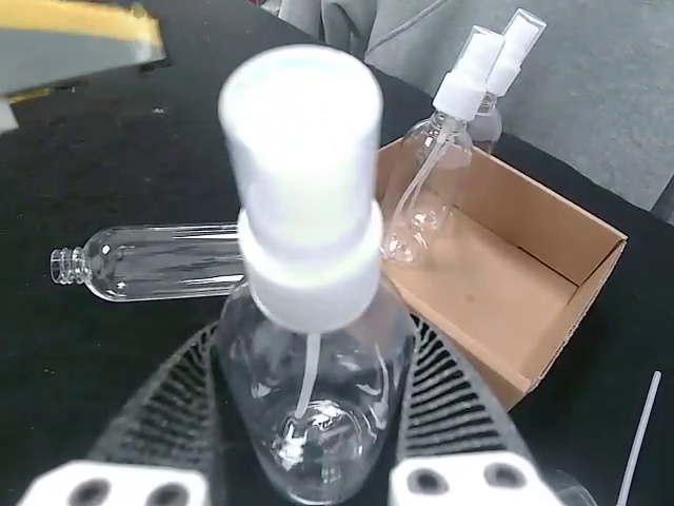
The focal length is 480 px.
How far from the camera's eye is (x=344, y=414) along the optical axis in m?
0.11

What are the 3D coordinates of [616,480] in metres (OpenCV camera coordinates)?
(0.145, 0.119, 0.243)

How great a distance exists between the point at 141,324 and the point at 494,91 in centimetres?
23.3

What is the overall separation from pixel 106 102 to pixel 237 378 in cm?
35.9

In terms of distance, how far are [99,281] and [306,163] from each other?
23.0cm

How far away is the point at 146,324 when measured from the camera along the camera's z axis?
10.58 inches

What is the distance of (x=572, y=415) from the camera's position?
264mm

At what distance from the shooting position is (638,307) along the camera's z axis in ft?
1.05

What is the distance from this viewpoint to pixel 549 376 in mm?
277

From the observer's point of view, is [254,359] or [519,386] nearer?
[254,359]

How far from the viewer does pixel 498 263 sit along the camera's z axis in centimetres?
33.4

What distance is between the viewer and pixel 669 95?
0.42 metres

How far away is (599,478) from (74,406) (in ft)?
0.87

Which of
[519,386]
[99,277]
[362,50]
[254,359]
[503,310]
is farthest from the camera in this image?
[362,50]

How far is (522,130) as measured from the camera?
1.737 feet

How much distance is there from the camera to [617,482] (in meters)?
0.24

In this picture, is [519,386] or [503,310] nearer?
[519,386]

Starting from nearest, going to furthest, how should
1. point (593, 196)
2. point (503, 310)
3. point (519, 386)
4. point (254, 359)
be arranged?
point (254, 359)
point (519, 386)
point (503, 310)
point (593, 196)

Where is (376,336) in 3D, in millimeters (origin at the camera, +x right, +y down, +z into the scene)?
(10, 20, 104)

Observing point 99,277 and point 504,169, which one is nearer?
point 99,277

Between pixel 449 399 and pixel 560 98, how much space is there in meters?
0.48

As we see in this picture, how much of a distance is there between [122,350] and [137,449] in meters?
0.19

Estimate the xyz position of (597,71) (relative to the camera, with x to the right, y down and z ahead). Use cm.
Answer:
(25.1, -16.5, 45.2)
